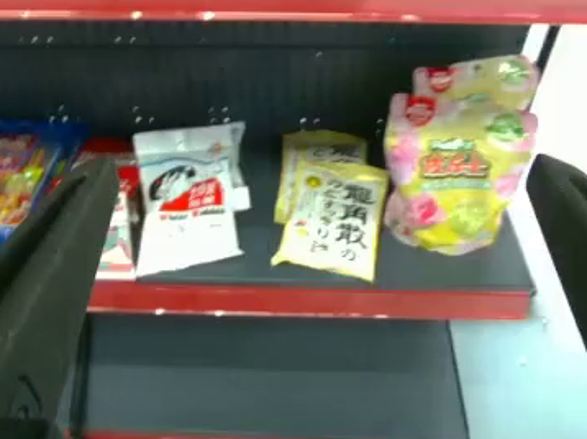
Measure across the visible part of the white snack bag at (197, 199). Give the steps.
True span: about 12.9 cm
Endpoints: (144, 201), (238, 199)
Apparent span = sqrt((238 - 144)^2 + (201 - 199)^2) = 94 px
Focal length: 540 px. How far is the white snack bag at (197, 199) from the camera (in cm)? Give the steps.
Depth = focal length * true span / apparent span = 540 * 12.9 / 94 = 74.1 cm
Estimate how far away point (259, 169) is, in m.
0.847
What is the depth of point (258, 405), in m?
1.009
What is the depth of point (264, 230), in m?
0.764
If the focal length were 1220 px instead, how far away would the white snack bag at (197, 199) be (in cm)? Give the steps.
Depth = focal length * true span / apparent span = 1220 * 12.9 / 94 = 167.4 cm
